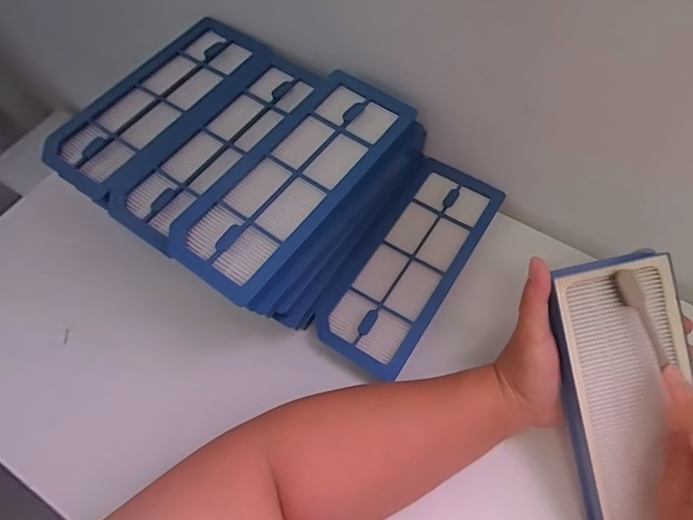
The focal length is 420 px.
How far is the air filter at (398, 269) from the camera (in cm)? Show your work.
Edges: (459, 170), (344, 358)
Physical size ≈ 19.8 cm
Size in pixels = √((459 − 344)² + (358 − 170)²) = 220 px
Depth = focal length × physical size ÷ size in pixels = 420 × 19.8 ÷ 220 = 37.8 cm
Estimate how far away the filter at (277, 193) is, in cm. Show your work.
Edges: (359, 79), (217, 291)
Physical size ≈ 19.9 cm
Size in pixels = √((359 − 217)² + (291 − 79)²) = 255 px
Depth = focal length × physical size ÷ size in pixels = 420 × 19.9 ÷ 255 = 32.8 cm
